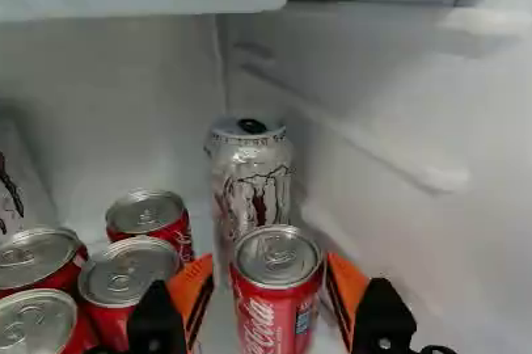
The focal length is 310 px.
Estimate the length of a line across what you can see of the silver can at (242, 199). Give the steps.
True size ≈ 5.7 cm
Opposite edges: (213, 202), (290, 195)
Size in pixels = √((290 - 213)² + (202 - 195)²) = 77 px
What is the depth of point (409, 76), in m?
0.143
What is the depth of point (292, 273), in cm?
17.5
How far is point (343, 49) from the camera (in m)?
0.177
